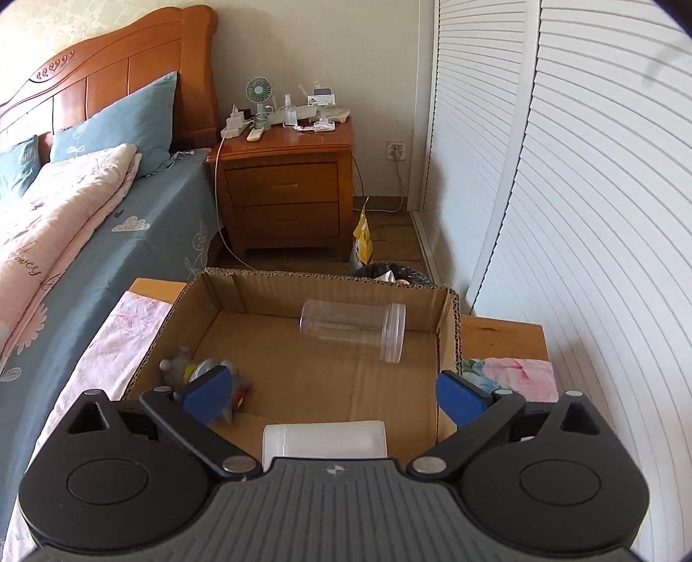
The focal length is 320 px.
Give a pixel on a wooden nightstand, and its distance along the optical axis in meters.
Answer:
(286,195), 1.044 meters

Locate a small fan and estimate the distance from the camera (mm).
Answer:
(260,95), 970 mm

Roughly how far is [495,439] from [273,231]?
3.814 feet

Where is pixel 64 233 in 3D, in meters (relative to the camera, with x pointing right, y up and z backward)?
(-0.697, 0.163, -0.601)

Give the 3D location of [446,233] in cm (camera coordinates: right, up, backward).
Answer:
(39.4, 22.4, -108.3)

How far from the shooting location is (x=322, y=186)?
1.021 meters

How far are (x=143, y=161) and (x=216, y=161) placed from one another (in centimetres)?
26.5

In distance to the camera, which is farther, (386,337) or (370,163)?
(370,163)

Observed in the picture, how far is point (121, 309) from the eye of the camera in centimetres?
37.7

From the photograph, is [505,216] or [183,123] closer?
[505,216]

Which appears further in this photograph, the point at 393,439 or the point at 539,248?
the point at 539,248

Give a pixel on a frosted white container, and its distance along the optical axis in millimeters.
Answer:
(325, 439), 201 millimeters

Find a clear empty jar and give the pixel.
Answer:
(355, 324)

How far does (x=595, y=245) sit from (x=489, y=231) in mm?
340

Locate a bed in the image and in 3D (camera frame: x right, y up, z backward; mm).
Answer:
[108, 225], at (-627, 197, -719)

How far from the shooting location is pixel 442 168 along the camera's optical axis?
1.084 metres

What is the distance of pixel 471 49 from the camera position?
618 mm

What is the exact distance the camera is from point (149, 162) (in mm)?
885

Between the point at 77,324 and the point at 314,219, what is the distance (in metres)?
0.836

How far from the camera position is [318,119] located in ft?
3.485

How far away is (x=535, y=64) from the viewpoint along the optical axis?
351mm

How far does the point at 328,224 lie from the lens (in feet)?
3.730
